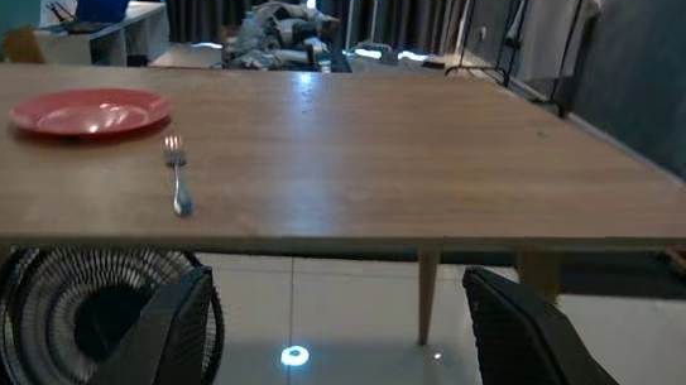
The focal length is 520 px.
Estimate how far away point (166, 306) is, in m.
0.090
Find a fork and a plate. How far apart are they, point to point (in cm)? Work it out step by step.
Fork: at (176, 164), depth ~ 62.4 cm
Plate: at (90, 112), depth ~ 79.2 cm
Offset in the image plane ~ 19.1 cm
Depth offset = 79.2 - 62.4 = 16.8 cm
Distance = sqrt(offset in the image plane**2 + depth offset**2) = sqrt(19.1**2 + 16.8**2) = 25.4 cm
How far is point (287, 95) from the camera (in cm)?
96.1
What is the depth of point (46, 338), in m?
0.743
